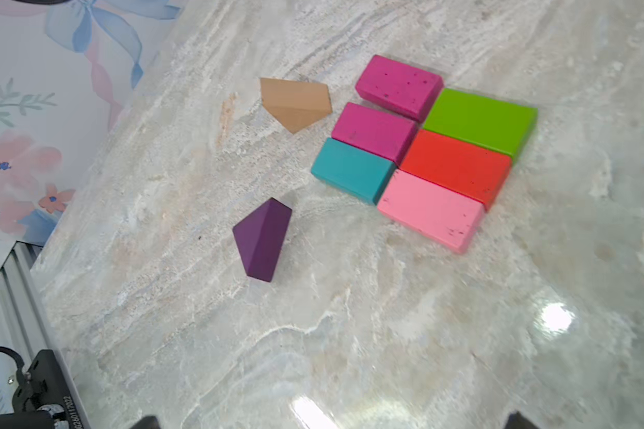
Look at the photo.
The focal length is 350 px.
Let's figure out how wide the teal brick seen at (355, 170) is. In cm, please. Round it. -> 3 centimetres
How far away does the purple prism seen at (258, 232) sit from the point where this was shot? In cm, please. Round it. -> 26 centimetres
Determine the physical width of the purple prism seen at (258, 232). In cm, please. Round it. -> 4 centimetres
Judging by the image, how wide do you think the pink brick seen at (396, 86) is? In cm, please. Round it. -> 3 centimetres
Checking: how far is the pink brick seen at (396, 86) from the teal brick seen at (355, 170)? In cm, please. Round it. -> 6 centimetres
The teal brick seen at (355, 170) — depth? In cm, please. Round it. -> 25 centimetres
